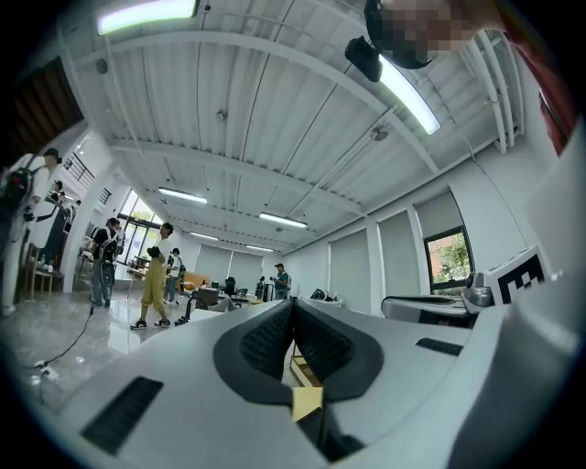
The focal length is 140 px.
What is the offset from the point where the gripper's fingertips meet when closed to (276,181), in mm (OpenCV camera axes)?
(-277, -970, 2283)

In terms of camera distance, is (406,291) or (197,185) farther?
(197,185)

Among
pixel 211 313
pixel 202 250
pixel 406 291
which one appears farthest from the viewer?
pixel 202 250

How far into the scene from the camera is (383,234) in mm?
2907

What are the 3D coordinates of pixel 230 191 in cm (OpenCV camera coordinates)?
(-145.5, -98.9, 311.1)

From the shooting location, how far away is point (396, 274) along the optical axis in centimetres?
243.2

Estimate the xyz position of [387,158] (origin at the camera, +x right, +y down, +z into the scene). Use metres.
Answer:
(1.577, -1.229, 1.847)

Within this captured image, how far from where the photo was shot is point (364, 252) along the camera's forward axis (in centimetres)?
329.2

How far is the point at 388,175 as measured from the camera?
2180 millimetres

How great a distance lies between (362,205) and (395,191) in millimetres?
872

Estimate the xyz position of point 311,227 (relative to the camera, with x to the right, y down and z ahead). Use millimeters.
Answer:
(701, -188, 4698)

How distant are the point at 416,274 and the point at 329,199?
7.485 ft

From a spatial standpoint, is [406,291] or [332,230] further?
[332,230]

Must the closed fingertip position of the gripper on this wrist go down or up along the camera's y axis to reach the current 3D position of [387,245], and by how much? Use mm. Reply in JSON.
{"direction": "down", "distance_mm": 234}

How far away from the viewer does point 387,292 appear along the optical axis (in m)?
2.47

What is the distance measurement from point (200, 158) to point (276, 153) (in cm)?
128.1

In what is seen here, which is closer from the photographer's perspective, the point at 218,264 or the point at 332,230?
the point at 332,230

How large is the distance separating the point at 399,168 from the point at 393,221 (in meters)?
1.23

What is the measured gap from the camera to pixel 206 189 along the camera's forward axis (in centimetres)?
302.5

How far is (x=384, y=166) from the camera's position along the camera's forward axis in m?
2.02

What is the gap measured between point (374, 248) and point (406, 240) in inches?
29.77

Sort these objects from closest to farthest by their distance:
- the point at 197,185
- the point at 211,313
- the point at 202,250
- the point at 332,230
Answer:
the point at 211,313 < the point at 197,185 < the point at 332,230 < the point at 202,250

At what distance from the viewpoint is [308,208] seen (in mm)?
3577

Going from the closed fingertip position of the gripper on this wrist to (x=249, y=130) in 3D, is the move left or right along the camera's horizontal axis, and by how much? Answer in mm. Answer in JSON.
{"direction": "left", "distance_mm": 602}

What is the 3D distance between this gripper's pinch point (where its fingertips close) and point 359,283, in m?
3.71

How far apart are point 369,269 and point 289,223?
2296 mm

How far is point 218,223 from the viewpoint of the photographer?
4.75m
